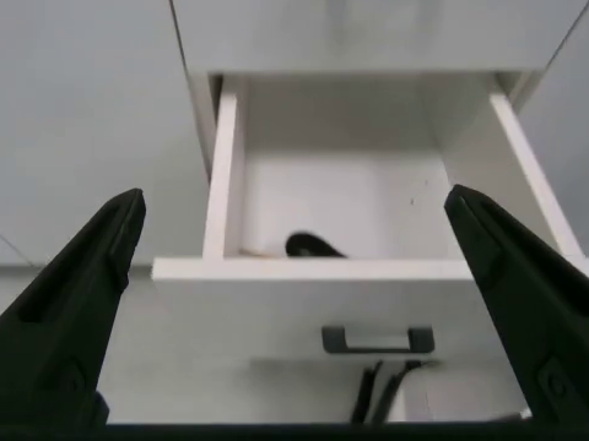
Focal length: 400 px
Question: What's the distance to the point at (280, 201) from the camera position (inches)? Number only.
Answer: 20.8

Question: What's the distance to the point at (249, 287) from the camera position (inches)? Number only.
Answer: 11.3

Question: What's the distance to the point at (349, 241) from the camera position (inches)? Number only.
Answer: 19.7

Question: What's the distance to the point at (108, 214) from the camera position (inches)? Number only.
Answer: 4.3

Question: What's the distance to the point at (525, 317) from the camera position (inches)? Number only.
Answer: 3.7

